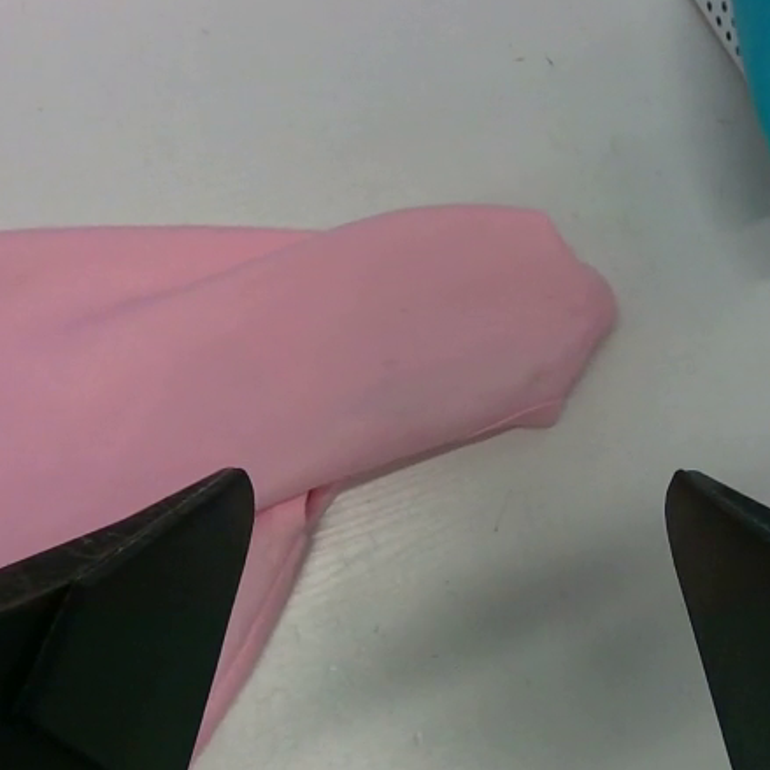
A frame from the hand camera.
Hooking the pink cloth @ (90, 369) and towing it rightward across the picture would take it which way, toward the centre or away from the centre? toward the centre
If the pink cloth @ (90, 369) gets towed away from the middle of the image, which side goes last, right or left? right
